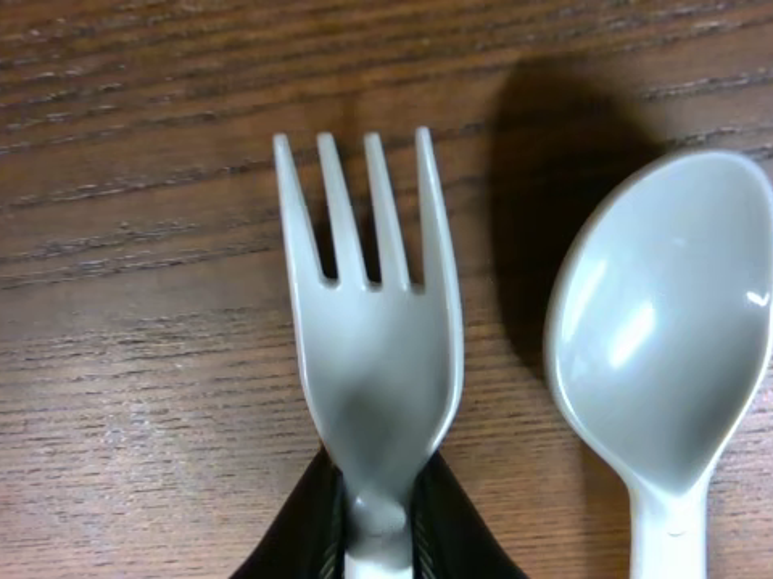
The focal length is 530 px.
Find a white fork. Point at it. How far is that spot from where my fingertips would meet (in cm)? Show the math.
Where the fingertips would meet: pixel (378, 475), depth ~ 9.5 cm
White fork: pixel (379, 330), depth ~ 8.1 cm
Forward = object depth - fingertip depth = 8.1 - 9.5 = -1.4 cm
Right of the fingertips ~ 0.0 cm
Down from the fingertips ~ -2.8 cm
Straight-line distance = sqrt(forward**2 + right**2 + down**2) = sqrt((-1.4)**2 + 0.0**2 + (-2.8)**2) = 3.1 cm
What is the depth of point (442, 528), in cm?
6.5
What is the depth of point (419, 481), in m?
0.08
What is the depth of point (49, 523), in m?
0.10
